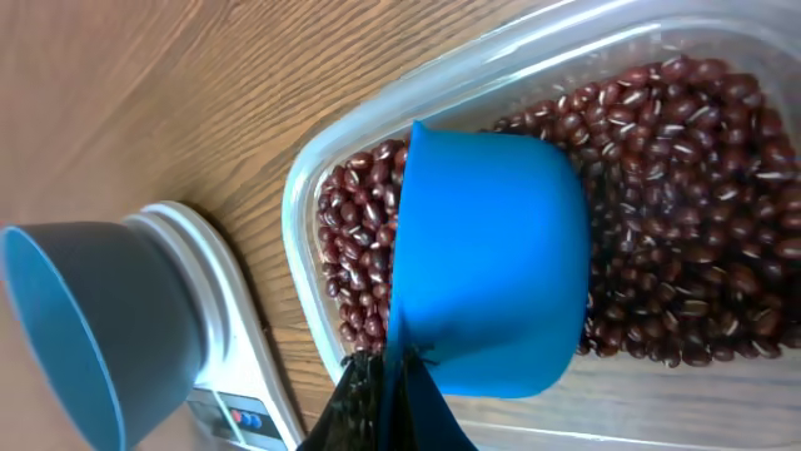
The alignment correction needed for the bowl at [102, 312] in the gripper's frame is 6.4 inches to the left and 2.5 inches down.
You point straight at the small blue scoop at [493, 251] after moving 0.9 inches to the right and 0.9 inches up.
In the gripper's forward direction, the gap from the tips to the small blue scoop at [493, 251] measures 0.7 inches.
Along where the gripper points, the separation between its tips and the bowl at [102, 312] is 4.2 inches.
